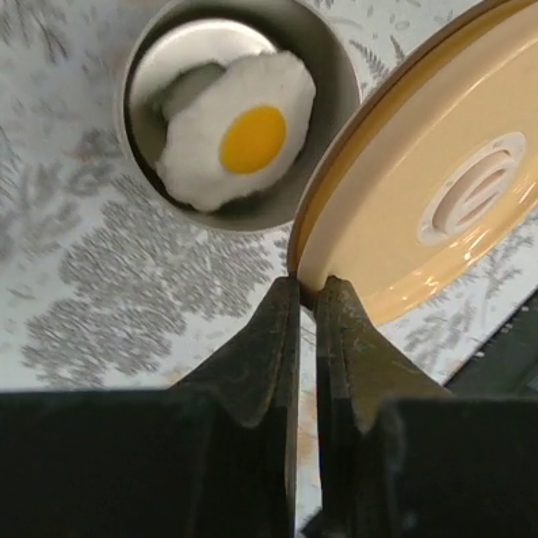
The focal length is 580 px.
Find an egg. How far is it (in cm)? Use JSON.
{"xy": [236, 130], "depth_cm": 28.2}
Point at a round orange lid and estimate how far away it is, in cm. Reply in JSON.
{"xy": [468, 134], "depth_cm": 14.3}
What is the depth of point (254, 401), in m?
0.072
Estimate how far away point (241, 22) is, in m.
0.291
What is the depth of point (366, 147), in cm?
11.5
